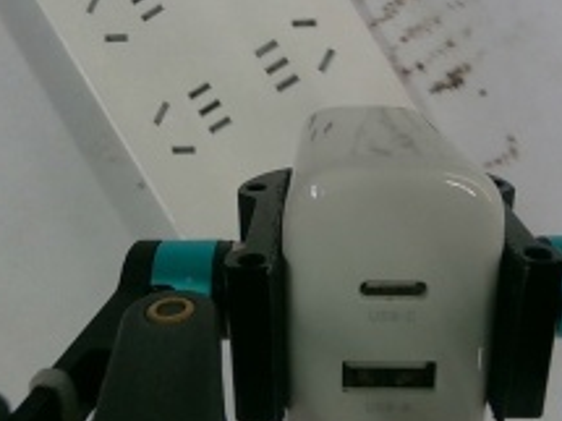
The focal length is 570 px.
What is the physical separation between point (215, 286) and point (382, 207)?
27 mm

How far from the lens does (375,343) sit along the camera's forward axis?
0.082 m

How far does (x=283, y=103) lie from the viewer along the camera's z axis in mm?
177

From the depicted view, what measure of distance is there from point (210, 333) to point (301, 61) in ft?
0.410

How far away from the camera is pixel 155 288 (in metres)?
0.085

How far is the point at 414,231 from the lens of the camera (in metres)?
0.076

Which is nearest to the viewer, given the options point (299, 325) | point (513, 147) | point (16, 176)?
point (299, 325)

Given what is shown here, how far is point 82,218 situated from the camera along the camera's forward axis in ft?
0.714

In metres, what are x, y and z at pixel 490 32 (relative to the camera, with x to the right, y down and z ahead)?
(0.074, -0.063, 0.196)

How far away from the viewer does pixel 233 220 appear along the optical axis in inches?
7.17

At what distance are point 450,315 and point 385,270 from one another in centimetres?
1.2

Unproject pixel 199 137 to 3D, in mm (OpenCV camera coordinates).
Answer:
(-26, -23, 181)

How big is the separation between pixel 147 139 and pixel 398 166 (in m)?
0.124

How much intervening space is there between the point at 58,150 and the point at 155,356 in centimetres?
17.2

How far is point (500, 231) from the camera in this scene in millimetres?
77

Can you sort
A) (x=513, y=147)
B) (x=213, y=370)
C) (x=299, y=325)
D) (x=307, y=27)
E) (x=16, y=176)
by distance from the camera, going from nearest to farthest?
(x=213, y=370) → (x=299, y=325) → (x=307, y=27) → (x=513, y=147) → (x=16, y=176)

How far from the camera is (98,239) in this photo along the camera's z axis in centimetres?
21.8

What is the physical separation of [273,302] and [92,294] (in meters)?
0.159

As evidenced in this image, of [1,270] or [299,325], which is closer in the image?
[299,325]

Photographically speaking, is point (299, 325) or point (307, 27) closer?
point (299, 325)

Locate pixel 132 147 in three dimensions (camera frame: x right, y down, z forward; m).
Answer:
(-0.048, -0.020, 0.184)

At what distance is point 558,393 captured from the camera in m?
0.204

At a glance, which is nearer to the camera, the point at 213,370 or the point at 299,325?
the point at 213,370
